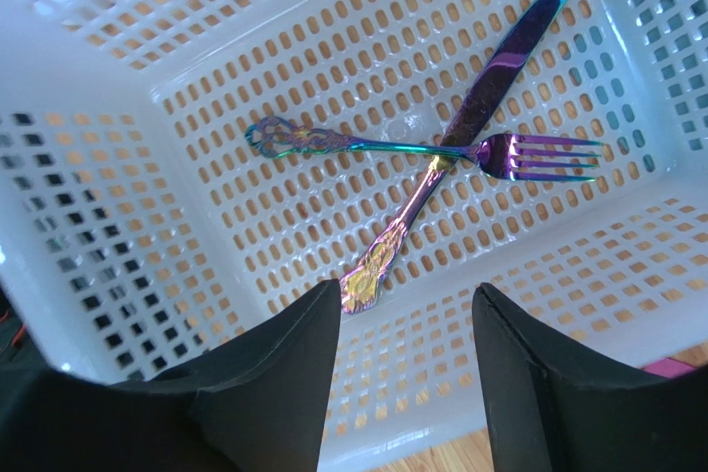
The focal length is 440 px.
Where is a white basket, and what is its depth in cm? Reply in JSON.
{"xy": [157, 235], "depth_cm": 25.1}
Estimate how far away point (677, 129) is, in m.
0.246
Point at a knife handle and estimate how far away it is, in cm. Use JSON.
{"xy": [362, 281], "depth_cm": 27.6}
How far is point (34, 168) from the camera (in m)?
0.205
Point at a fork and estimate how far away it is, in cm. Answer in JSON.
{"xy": [509, 154], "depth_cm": 25.9}
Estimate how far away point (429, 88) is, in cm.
26.2
